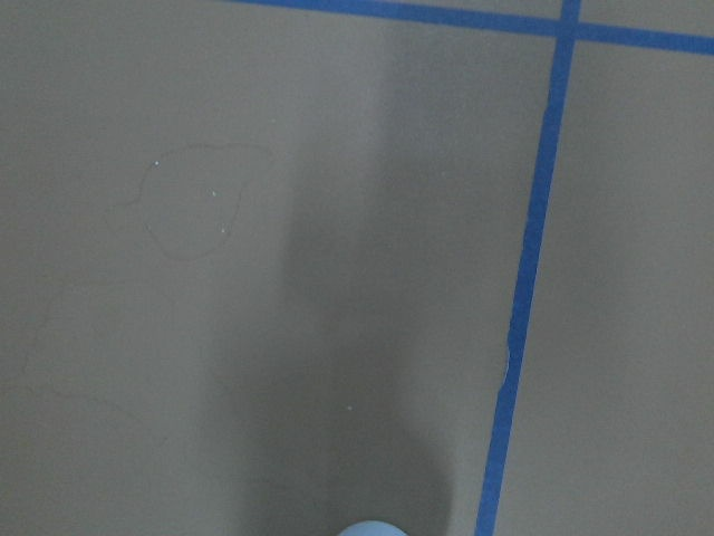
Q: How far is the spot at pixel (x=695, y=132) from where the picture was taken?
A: ~28.2 cm
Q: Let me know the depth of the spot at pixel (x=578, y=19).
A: ~28.6 cm
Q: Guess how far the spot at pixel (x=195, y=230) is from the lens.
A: ~30.5 cm
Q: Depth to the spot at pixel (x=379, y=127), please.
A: ~29.7 cm
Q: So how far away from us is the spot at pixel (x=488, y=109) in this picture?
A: ~29.1 cm
